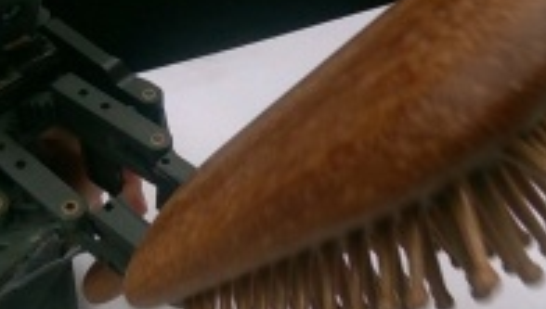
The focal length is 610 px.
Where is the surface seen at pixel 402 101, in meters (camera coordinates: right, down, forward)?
(0.017, -0.007, 0.080)

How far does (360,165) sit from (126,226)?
11.6cm

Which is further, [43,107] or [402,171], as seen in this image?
[43,107]

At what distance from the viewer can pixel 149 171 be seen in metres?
0.21

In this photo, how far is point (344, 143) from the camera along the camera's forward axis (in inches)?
3.32

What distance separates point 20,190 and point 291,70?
0.33 metres

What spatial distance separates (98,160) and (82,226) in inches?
1.92

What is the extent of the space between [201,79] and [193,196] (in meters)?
0.40

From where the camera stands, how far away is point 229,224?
0.10 m

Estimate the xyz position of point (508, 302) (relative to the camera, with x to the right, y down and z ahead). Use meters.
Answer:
(0.112, 0.070, 0.277)

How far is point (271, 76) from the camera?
495mm

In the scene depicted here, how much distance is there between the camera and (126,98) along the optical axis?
0.726ft

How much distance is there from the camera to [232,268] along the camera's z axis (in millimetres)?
105

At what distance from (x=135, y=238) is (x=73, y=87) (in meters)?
0.07

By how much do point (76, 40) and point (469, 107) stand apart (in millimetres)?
185

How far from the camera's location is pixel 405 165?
0.08 m

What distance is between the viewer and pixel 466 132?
0.251 feet

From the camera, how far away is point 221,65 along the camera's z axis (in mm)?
523

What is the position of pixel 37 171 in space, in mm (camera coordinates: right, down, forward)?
(-73, 6, 193)
